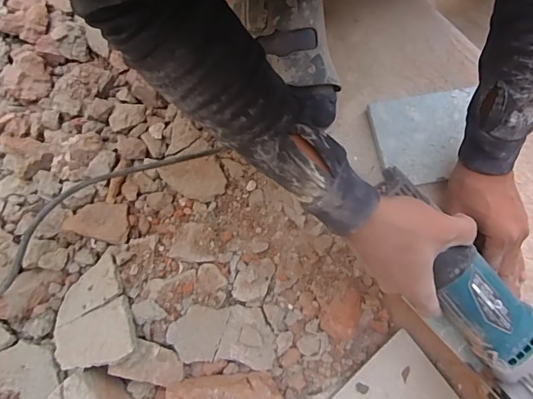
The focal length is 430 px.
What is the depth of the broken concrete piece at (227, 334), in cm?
45.9
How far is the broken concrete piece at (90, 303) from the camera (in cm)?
43.8
